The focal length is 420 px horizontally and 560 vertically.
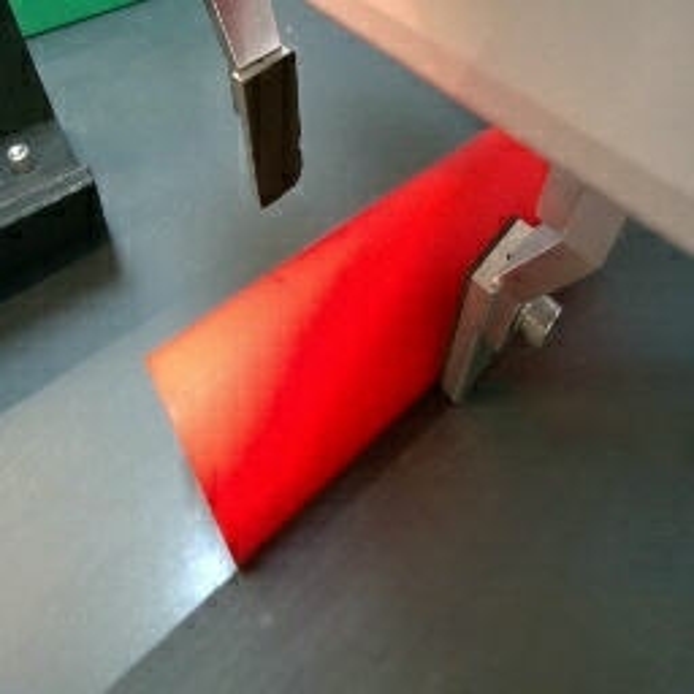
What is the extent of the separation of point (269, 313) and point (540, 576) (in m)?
0.079

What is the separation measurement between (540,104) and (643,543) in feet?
0.183

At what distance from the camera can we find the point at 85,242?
0.194m

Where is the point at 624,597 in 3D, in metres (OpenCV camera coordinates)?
(0.043, 0.028, 0.063)

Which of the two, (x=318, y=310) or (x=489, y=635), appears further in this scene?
(x=318, y=310)

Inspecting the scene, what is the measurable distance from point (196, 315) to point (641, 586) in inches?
6.18

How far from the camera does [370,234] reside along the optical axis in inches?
5.15

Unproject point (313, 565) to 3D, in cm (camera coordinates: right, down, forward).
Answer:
(-0.7, 4.1, 10.6)

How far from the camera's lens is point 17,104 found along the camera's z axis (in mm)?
215

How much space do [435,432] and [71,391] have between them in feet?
0.436

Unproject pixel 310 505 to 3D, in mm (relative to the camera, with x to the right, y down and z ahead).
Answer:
(-9, 36, 128)

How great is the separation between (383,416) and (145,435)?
0.289ft

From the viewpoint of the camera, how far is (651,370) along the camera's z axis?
100 mm

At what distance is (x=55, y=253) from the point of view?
18.9cm

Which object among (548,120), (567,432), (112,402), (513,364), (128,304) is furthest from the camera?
(128,304)

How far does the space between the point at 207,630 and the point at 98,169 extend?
19.1 centimetres

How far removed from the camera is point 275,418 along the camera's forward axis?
0.105 metres

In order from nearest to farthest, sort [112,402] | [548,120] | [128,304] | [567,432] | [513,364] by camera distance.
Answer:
[548,120] < [567,432] < [513,364] < [112,402] < [128,304]

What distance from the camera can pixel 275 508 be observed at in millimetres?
104

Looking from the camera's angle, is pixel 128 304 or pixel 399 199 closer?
pixel 399 199

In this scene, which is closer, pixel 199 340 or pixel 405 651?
pixel 405 651

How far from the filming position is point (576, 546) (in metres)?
0.074

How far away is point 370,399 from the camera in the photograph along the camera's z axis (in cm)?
11.5
